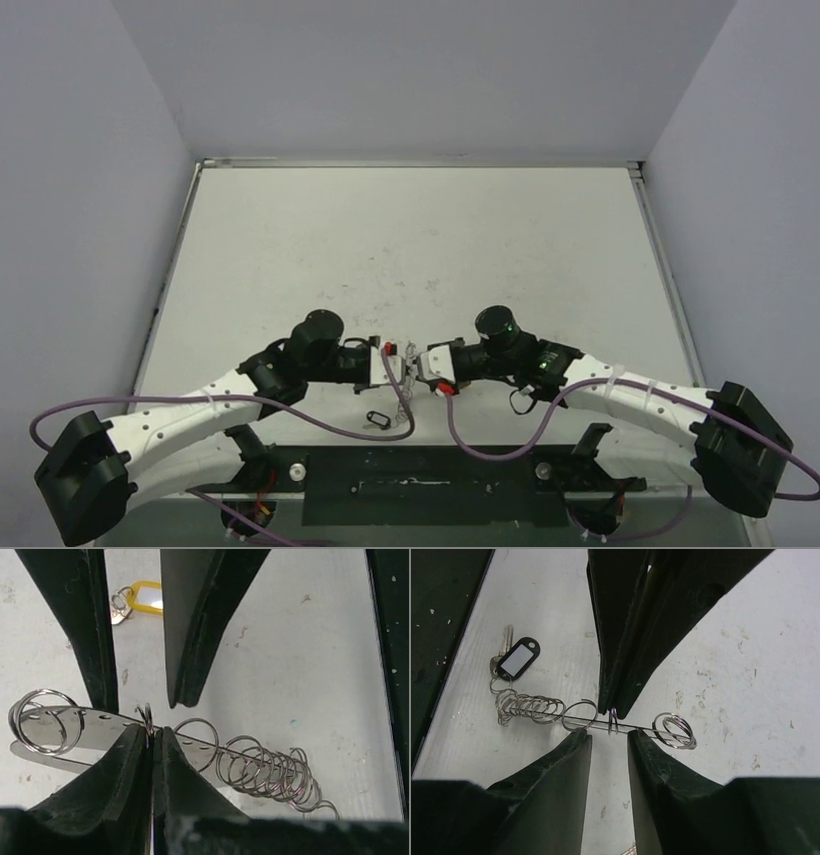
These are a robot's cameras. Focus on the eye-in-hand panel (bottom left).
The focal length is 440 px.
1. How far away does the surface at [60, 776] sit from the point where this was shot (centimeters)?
Depth: 28.0 centimeters.
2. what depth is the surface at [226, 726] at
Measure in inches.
10.5 inches or so.
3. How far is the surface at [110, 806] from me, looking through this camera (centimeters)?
Somewhere near 8.0 centimeters.
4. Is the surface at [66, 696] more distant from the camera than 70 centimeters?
No
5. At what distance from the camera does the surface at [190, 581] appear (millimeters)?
It's about 123 millimeters away.
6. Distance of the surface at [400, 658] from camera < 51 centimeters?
Yes
